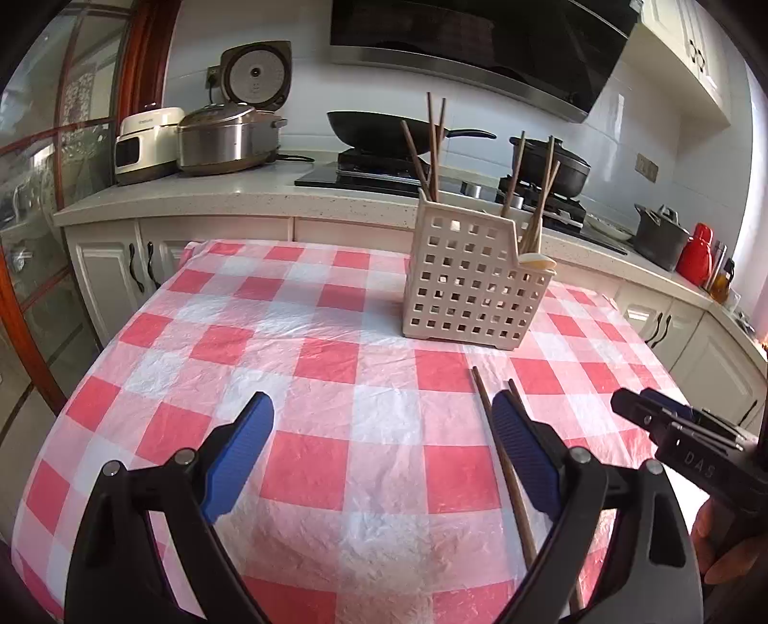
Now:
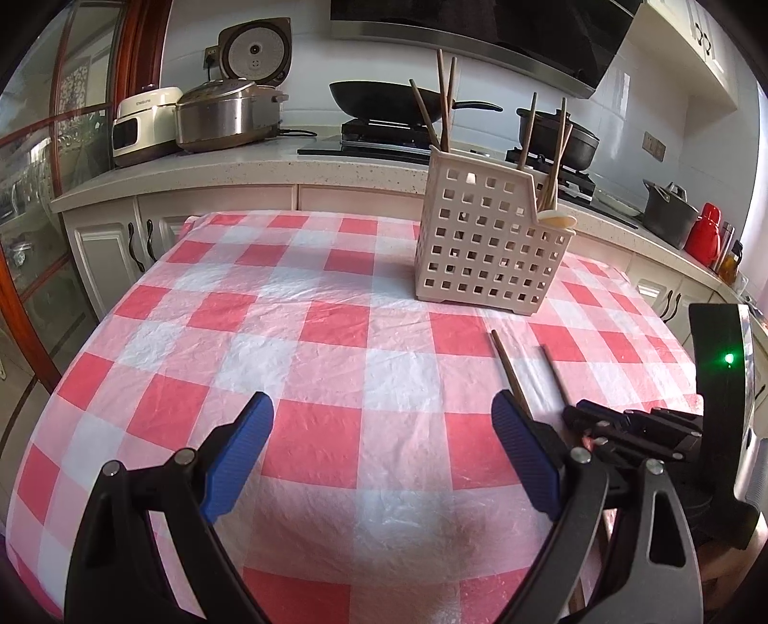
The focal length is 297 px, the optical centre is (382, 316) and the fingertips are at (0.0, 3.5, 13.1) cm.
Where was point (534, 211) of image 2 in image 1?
[515, 255]
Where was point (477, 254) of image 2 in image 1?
[460, 295]
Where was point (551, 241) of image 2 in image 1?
[532, 281]
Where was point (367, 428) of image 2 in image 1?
[353, 458]
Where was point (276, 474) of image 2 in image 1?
[272, 496]
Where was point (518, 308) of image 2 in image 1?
[500, 344]
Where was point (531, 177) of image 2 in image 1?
[513, 223]
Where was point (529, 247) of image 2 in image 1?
[510, 288]
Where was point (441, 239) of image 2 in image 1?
[426, 282]
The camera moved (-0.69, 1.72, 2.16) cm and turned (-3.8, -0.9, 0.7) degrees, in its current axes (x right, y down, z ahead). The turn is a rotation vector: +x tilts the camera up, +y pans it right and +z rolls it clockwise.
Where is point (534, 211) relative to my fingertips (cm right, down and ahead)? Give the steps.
In image 1: (515, 255)
Lens distortion: too large to triangulate
Estimated depth ~ 22.7 cm
Right of the camera ~ 13.4 cm
Down from the camera ~ -9.2 cm
Offset = (right, down, depth) - fingertips = (13.4, -9.2, 22.7) - (0.0, 3.5, 13.1) = (13.4, -12.7, 9.6) cm
Between the fingers? no
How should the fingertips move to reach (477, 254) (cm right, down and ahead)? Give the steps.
In image 1: (460, 295)
Lens distortion: too large to triangulate
Estimated depth ~ 26.2 cm
Right of the camera ~ 8.8 cm
Down from the camera ~ -5.7 cm
Offset = (right, down, depth) - fingertips = (8.8, -5.7, 26.2) - (0.0, 3.5, 13.1) = (8.8, -9.2, 13.1) cm
Between the fingers? no
